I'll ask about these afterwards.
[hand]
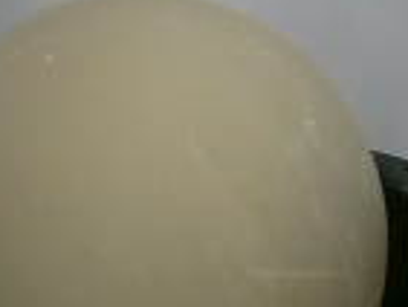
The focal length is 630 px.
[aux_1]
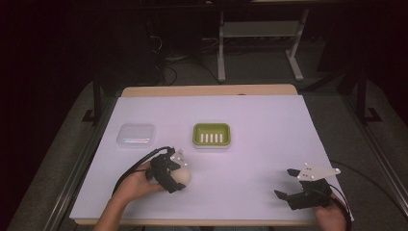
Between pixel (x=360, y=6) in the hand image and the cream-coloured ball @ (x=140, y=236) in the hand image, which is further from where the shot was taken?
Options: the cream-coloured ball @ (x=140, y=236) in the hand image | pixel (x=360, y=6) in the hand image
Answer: pixel (x=360, y=6) in the hand image
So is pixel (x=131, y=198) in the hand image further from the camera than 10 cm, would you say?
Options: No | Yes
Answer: No
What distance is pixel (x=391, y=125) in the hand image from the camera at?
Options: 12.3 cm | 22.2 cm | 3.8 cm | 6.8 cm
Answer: 12.3 cm
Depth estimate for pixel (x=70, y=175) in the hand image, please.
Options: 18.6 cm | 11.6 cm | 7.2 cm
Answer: 7.2 cm
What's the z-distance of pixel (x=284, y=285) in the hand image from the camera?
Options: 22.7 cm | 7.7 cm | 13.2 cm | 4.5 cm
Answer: 7.7 cm
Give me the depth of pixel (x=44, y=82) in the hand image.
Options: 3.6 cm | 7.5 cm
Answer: 7.5 cm
